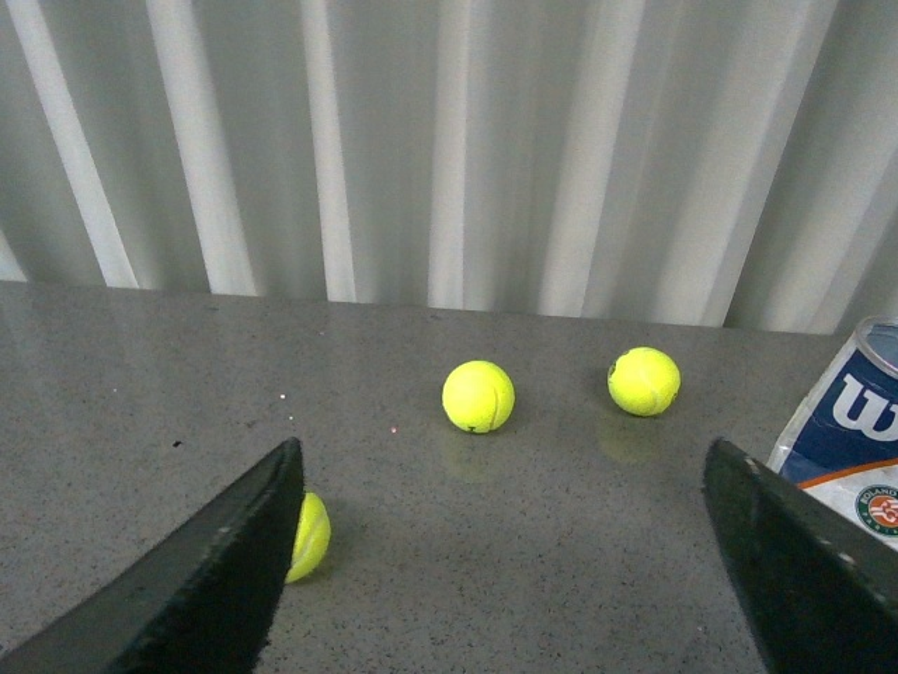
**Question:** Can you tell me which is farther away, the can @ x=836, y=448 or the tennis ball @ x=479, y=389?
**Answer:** the tennis ball

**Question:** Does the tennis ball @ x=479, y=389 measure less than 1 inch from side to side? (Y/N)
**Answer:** N

